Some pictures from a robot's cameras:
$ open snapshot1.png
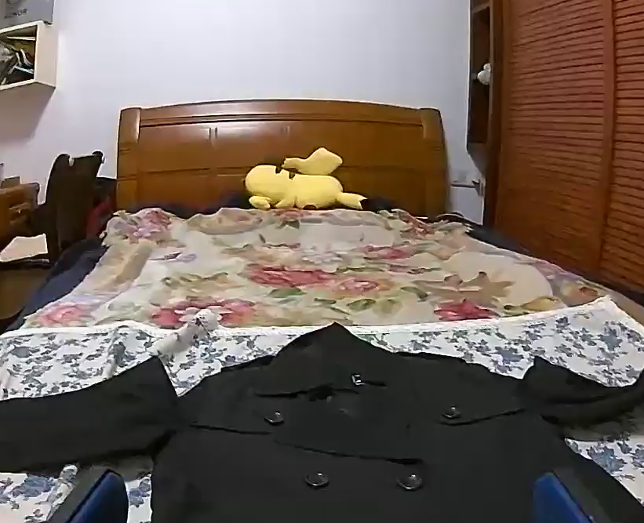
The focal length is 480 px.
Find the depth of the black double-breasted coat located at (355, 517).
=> Roughly 0.35 m from the viewpoint.
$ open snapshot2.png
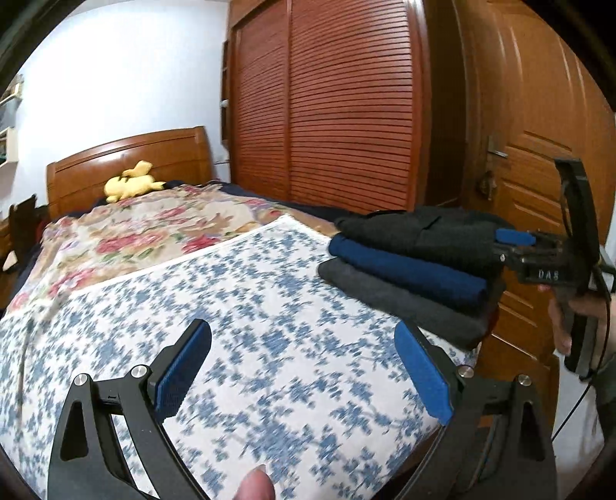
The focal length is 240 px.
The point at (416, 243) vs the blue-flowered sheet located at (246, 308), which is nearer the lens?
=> It looks like the point at (416, 243) is nearer.
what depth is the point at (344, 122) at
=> It's about 0.76 m away.
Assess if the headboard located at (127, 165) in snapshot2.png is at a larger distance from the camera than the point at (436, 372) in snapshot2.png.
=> Yep
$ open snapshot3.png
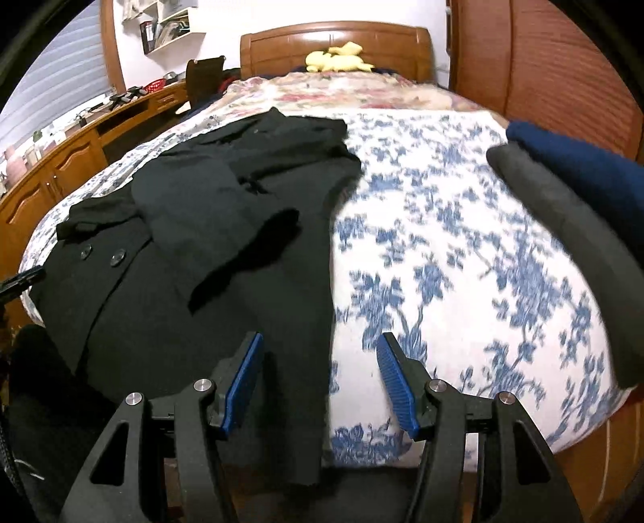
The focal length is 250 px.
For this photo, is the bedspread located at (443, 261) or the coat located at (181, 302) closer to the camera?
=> The closer one is the coat.
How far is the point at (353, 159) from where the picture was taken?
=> Close to 0.29 m.
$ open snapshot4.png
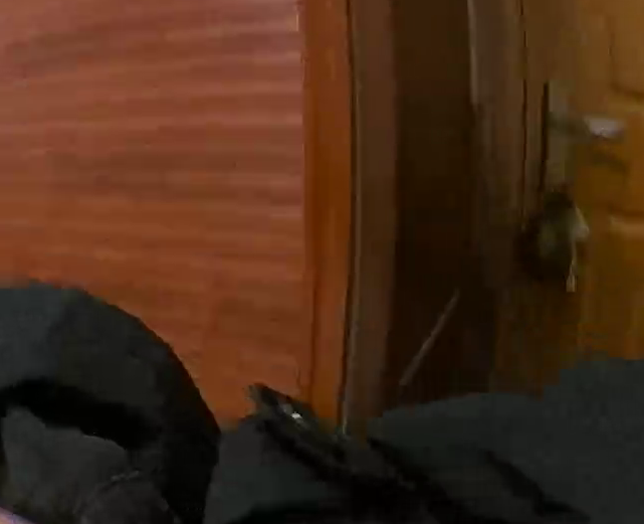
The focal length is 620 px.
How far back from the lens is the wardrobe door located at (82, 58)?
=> 0.52 m from the camera.
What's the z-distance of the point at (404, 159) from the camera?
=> 0.53 m from the camera.
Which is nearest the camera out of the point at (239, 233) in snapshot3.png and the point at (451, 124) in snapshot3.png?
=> The point at (239, 233) in snapshot3.png is closer.
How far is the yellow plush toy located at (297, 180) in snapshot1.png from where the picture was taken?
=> About 1.79 m.
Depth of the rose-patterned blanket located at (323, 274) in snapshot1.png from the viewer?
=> About 1.16 m from the camera.
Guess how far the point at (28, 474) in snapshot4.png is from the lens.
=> 0.12 m or so.
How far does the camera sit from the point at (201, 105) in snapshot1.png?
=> The camera is 1.87 m from the point at (201, 105) in snapshot1.png.
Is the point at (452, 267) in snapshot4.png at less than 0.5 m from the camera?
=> Nope
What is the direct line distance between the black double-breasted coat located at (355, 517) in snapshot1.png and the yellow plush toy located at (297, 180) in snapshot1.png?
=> 1.53 m or so.
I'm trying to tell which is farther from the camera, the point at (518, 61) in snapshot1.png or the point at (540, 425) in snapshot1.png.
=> That's the point at (518, 61) in snapshot1.png.
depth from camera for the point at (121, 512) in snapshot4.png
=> I'd say 0.11 m.
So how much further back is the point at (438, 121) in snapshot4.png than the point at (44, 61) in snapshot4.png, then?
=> About 0.12 m.
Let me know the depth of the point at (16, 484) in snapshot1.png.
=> Its depth is about 0.37 m.
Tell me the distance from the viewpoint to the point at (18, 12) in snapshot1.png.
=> It's about 1.52 m away.
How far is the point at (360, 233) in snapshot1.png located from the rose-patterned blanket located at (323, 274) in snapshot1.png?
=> Roughly 0.45 m in a straight line.
